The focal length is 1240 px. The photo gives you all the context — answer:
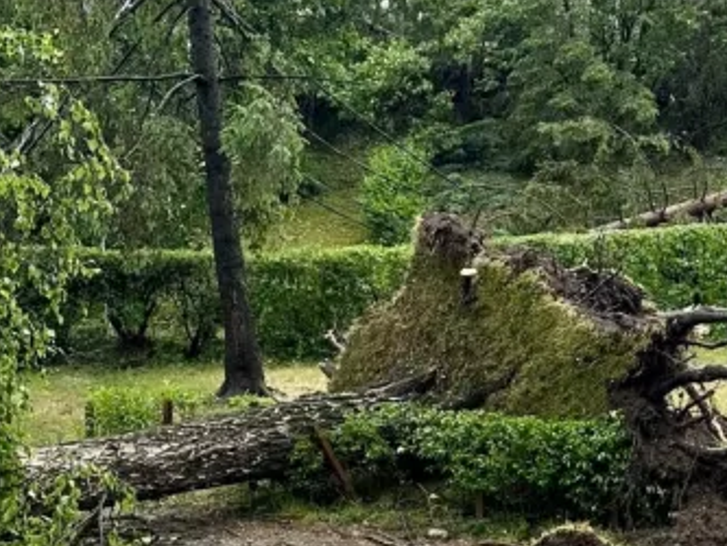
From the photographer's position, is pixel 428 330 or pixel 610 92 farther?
pixel 610 92

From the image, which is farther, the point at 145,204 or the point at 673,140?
the point at 673,140

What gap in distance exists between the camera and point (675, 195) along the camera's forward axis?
85.8 feet

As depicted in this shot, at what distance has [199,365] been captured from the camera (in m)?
18.1

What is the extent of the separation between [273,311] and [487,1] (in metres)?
14.0

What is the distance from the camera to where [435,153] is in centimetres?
2992

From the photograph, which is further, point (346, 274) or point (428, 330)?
point (346, 274)

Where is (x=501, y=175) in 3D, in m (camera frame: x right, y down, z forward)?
(3.16, -2.23, 28.24)

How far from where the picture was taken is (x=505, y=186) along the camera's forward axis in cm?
2677

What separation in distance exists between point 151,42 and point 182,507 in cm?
634

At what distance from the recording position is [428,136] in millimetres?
29924

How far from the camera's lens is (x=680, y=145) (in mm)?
28243

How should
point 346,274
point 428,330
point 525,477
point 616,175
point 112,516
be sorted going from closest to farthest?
point 112,516, point 525,477, point 428,330, point 346,274, point 616,175

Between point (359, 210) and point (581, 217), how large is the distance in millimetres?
7217

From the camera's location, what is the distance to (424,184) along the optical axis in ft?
93.9

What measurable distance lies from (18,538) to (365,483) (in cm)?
522

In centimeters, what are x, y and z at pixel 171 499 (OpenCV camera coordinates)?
(-159, 187, 1048)

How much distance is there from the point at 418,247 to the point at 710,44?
20.9m

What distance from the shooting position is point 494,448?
9.05 metres

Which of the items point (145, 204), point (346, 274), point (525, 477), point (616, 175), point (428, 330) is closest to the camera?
point (525, 477)

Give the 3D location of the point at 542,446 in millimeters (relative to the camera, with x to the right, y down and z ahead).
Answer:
(1276, 1232, 8831)

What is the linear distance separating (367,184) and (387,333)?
57.0 feet

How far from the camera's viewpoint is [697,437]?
9.04 metres
